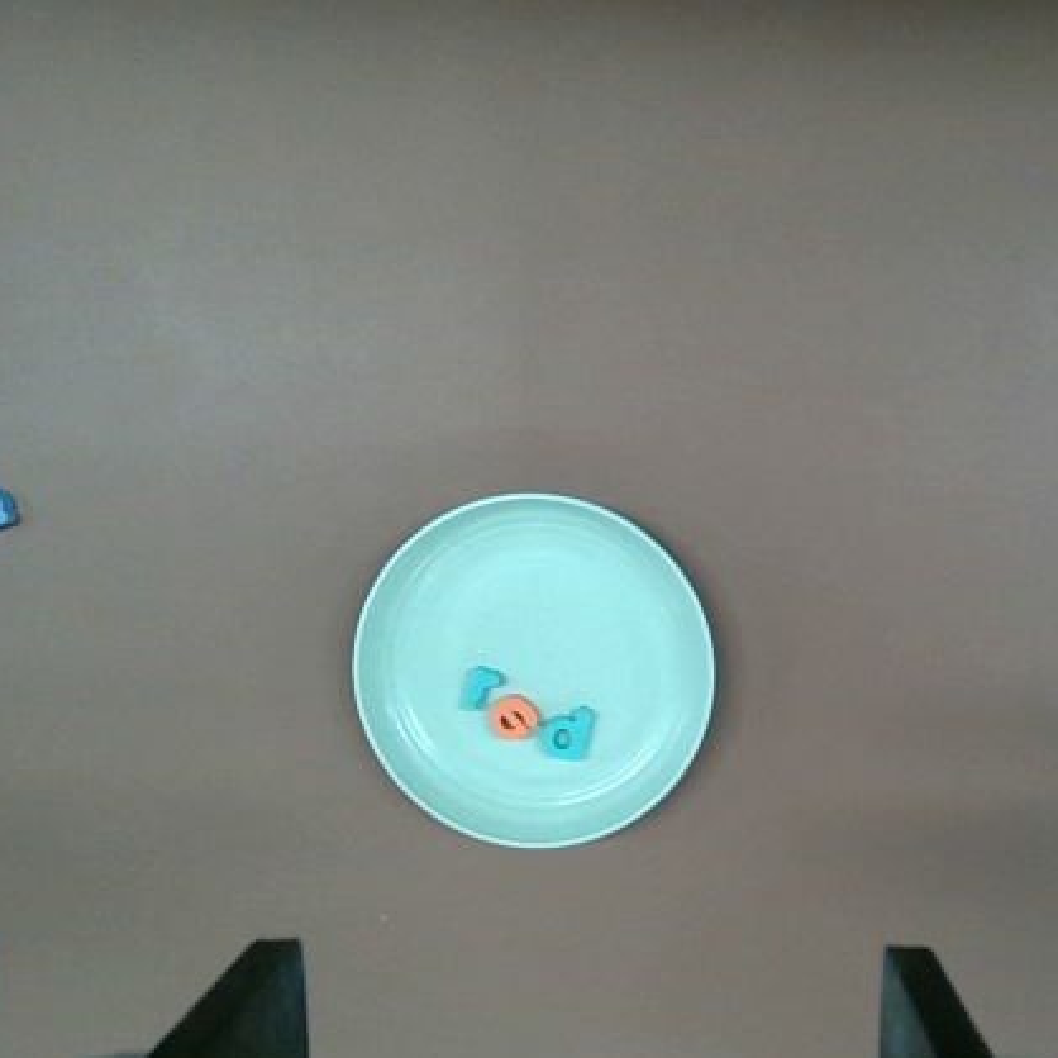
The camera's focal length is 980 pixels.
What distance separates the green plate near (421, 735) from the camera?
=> About 56.0cm from the camera.
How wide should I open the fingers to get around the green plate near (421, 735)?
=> It measures about 20.2cm.
